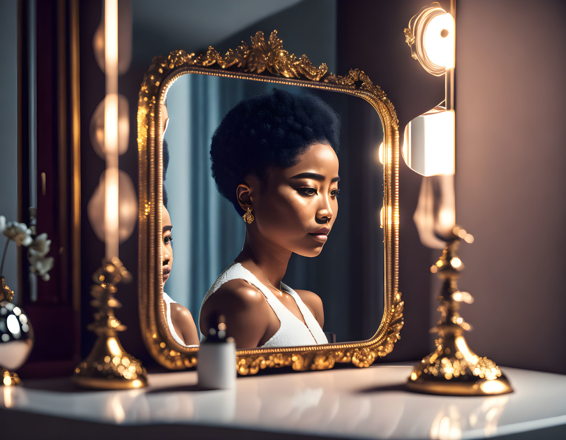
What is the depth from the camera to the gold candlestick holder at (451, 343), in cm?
102.4
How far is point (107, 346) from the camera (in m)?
0.972
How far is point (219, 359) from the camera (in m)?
0.972
